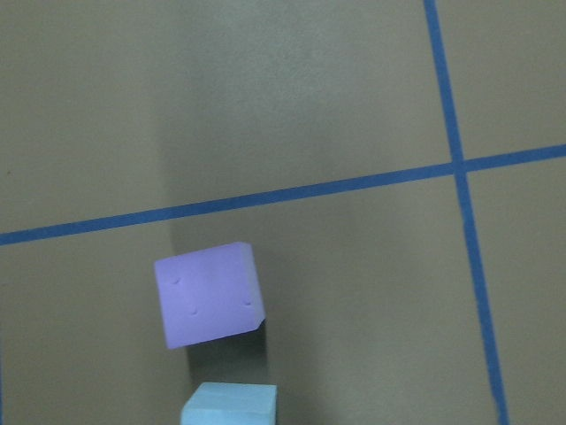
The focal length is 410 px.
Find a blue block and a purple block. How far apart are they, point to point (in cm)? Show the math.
Blue block: at (205, 411), depth ≈ 27.4 cm
Purple block: at (209, 287), depth ≈ 28.1 cm
Gap across the image ≈ 8.2 cm
Depth gap = 28.1 - 27.4 = 0.7 cm
Total distance = sqrt(gap across the image^2 + depth gap^2) = sqrt(8.2^2 + 0.7^2) = 8.2 cm
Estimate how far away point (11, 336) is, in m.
0.34
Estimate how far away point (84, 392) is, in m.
0.33
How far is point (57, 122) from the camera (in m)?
0.36
